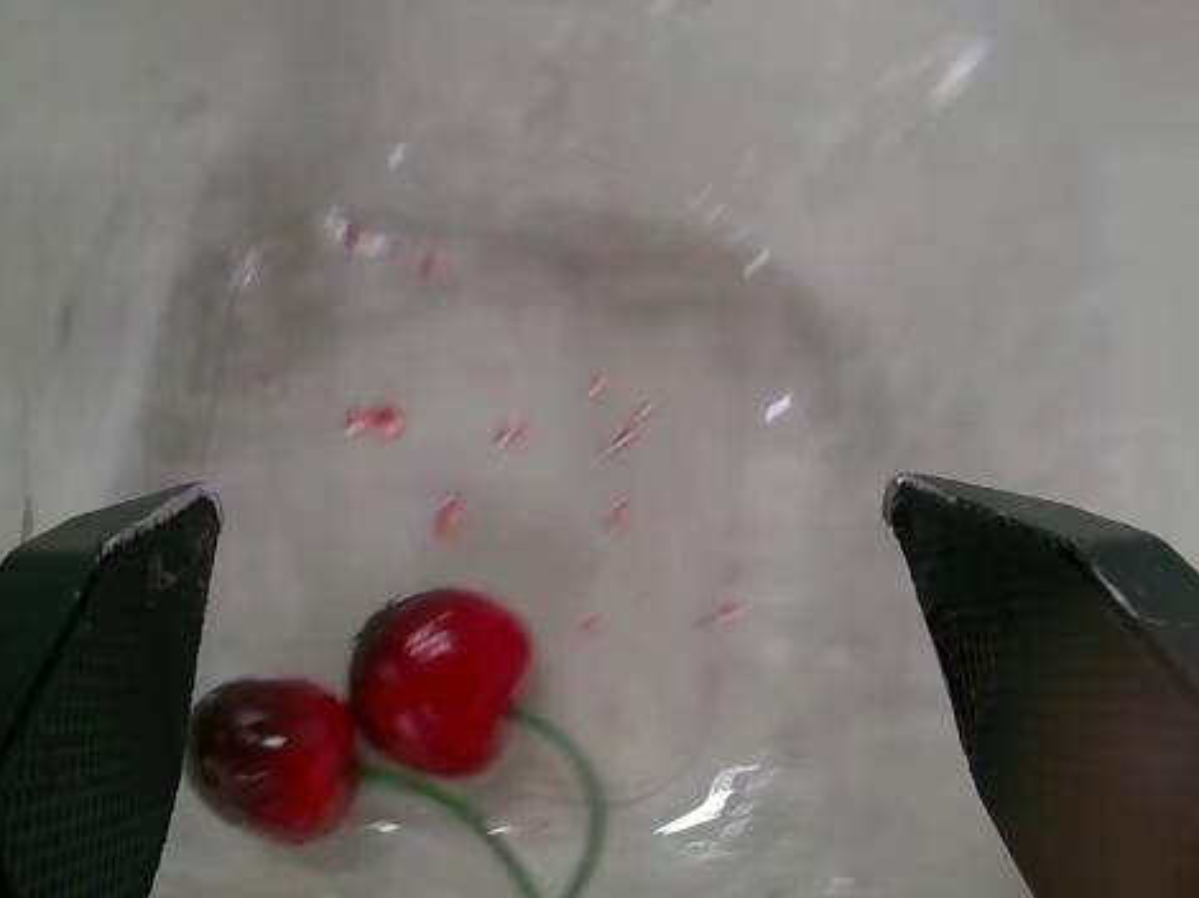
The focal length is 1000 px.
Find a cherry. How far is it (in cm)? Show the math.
Location: (271, 741)
Opposite edges: (270, 679), (270, 835)
Apparent span = 835 - 679 = 156 px
Real span ~ 2.4 cm
Distance from the camera = focal length * real span / apparent span = 1000 * 2.4 / 156 = 15.4 cm
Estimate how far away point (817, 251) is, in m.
0.190
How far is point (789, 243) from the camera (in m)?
0.190
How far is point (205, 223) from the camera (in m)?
0.191
